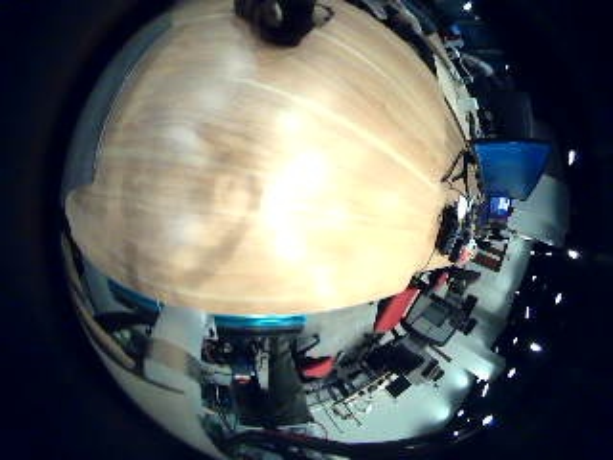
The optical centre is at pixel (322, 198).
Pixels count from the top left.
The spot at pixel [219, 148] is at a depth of 13 cm.
